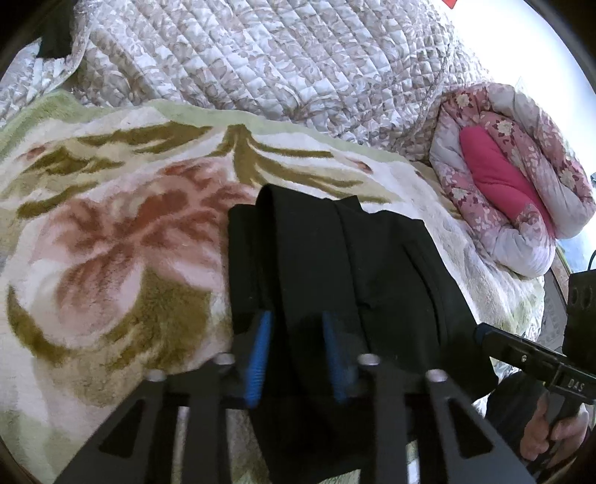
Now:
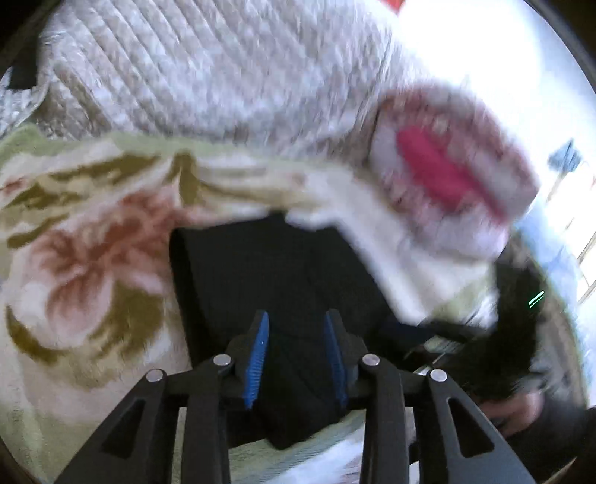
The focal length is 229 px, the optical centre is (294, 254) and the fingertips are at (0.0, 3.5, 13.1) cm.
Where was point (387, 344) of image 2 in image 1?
[474, 352]
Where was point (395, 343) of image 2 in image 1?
[483, 351]
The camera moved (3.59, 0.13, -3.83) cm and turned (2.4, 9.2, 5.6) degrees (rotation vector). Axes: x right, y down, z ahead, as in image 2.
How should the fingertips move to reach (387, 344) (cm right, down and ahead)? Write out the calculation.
Match in image 1: (474, 352)
Lens distortion: too large to triangulate
Depth ≈ 17.9 cm
Right of the camera ≈ 8.2 cm
Down from the camera ≈ 8.0 cm
From the fingertips = (right, down, depth) − fingertips = (8.2, 8.0, 17.9) − (0.0, 3.5, 13.1) = (8.2, 4.5, 4.8) cm
Would the fingertips close on that exact spot? no
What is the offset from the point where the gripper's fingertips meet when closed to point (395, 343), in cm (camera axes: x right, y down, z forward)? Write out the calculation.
Match in image 1: (483, 351)
Lens distortion: too large to triangulate
Depth ≈ 17.4 cm
Right of the camera ≈ 8.8 cm
Down from the camera ≈ 7.7 cm
From the fingertips = (right, down, depth) − fingertips = (8.8, 7.7, 17.4) − (0.0, 3.5, 13.1) = (8.8, 4.2, 4.3) cm
Would the fingertips close on that exact spot? no
